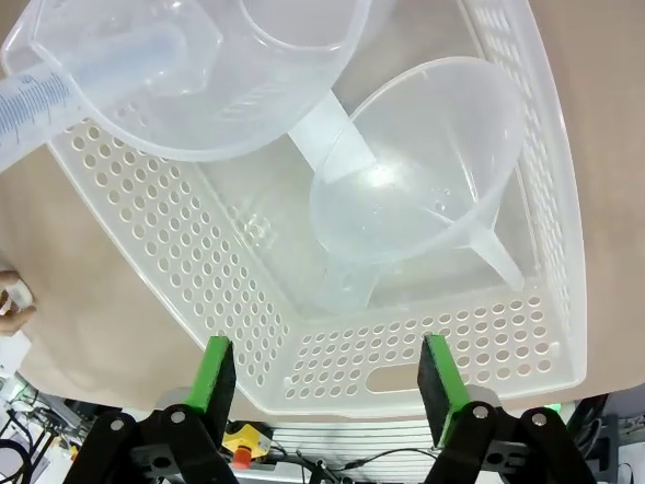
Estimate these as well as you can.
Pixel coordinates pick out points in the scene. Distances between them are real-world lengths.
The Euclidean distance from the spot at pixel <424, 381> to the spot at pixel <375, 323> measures 15.4 cm.
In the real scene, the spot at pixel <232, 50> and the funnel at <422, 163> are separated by 12.0 cm, point to point.
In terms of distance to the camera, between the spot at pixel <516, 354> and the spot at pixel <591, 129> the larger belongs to the spot at pixel <516, 354>.
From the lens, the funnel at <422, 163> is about 20.9 cm away.
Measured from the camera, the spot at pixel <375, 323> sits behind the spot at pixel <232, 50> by 8.6 cm.
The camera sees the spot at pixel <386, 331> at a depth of 27.1 cm.
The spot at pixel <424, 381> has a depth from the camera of 12.8 cm.
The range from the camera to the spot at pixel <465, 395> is 10.2 cm.
